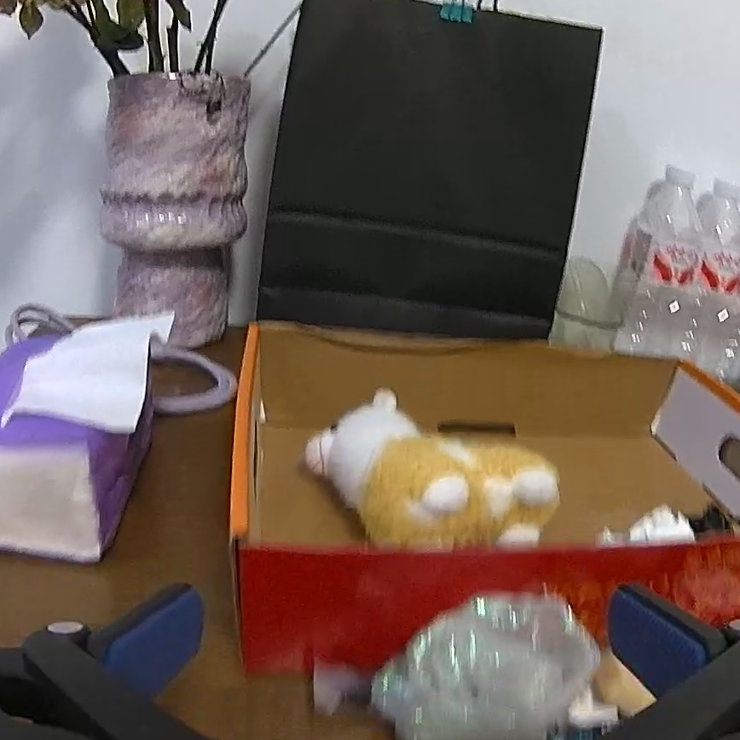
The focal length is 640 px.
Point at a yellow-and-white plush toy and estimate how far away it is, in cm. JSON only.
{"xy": [417, 492], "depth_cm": 29.2}
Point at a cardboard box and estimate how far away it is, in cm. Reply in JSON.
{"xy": [634, 438], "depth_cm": 49.5}
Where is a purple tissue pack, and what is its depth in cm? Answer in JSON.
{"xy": [33, 484], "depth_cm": 25.8}
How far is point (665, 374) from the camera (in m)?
0.48
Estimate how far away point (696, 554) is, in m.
0.25
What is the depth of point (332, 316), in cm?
53.3
